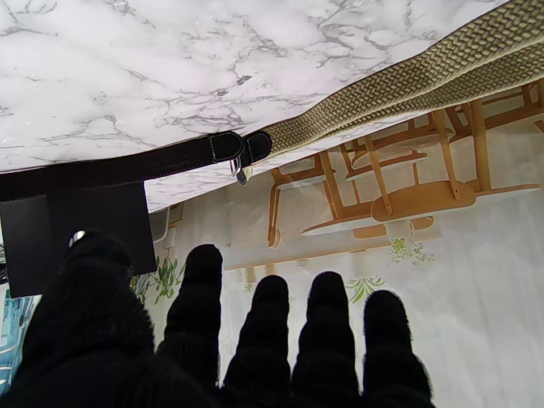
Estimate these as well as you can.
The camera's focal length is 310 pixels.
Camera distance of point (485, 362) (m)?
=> The range from the camera to point (485, 362) is 0.533 m.
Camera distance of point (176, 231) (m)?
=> The range from the camera to point (176, 231) is 0.908 m.
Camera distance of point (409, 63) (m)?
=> The range from the camera to point (409, 63) is 0.273 m.
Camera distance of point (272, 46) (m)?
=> The range from the camera to point (272, 46) is 0.218 m.
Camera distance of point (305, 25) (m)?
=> The range from the camera to point (305, 25) is 0.204 m.
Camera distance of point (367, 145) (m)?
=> The range from the camera to point (367, 145) is 0.669 m.
